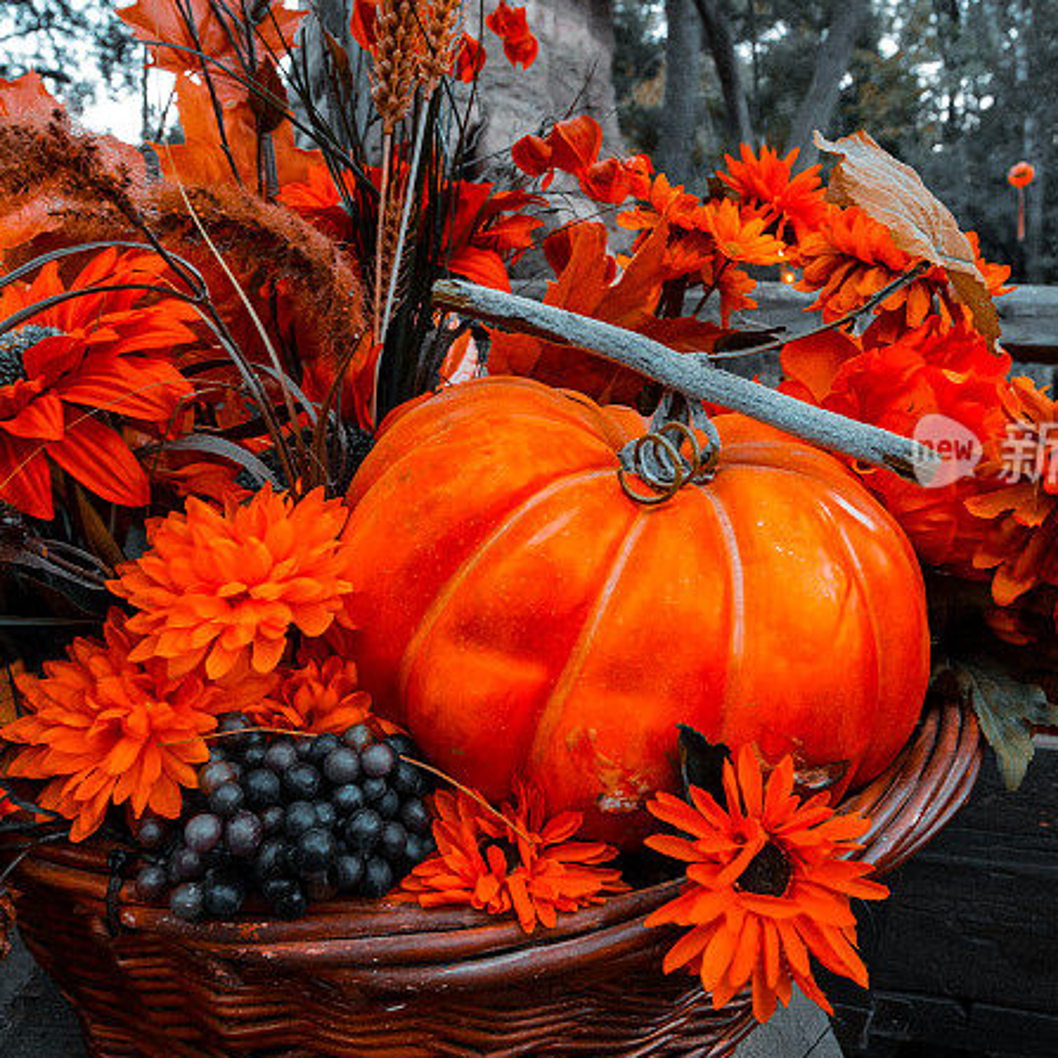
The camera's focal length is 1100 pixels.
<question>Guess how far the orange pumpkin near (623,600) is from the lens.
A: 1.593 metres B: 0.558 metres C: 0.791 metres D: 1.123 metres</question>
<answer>B</answer>
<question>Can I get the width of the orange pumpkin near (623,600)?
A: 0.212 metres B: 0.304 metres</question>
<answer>A</answer>
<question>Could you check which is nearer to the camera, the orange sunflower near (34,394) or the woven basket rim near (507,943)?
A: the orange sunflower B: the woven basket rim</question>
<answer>B</answer>
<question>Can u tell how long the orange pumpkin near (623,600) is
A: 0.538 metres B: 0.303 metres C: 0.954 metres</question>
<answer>B</answer>
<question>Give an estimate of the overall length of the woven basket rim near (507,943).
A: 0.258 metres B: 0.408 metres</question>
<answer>B</answer>
